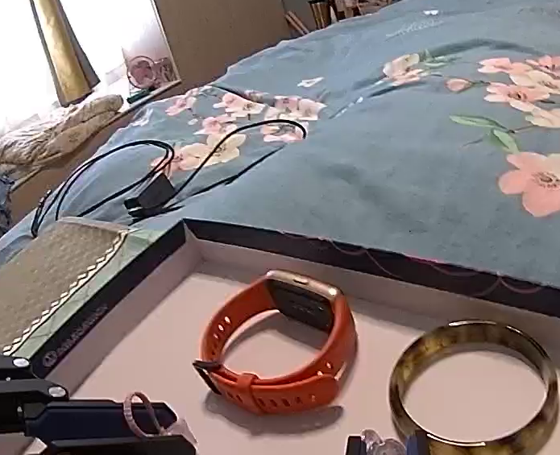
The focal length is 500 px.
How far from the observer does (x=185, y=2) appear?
2364mm

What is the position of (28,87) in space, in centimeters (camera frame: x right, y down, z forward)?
(-131.9, -77.3, 227.4)

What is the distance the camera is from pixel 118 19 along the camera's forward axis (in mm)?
2452

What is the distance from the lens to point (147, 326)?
0.27 metres

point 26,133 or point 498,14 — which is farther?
point 26,133

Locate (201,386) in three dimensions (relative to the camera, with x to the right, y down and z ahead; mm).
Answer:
(-37, 70, 214)

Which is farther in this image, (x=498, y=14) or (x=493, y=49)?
(x=498, y=14)

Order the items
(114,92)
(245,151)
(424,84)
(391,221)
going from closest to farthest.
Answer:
(391,221) < (424,84) < (245,151) < (114,92)

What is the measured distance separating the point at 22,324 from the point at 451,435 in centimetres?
31.4

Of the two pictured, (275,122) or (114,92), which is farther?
(114,92)

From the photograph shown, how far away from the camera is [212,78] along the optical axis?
101.72 inches

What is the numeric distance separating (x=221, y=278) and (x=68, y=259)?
18.4cm

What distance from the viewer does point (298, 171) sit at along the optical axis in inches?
19.60

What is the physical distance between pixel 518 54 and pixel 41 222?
885mm

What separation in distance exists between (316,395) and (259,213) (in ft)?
1.01

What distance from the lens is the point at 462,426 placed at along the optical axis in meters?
0.15

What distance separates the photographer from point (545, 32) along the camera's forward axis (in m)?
0.72

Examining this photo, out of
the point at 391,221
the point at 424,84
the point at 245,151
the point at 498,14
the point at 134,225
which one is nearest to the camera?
the point at 391,221

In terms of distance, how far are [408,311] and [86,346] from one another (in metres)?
0.17

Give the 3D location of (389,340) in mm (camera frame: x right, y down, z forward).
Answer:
(46, 47, 200)

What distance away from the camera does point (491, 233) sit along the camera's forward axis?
0.35 metres

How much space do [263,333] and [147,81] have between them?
98.90 inches

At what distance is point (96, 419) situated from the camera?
163mm
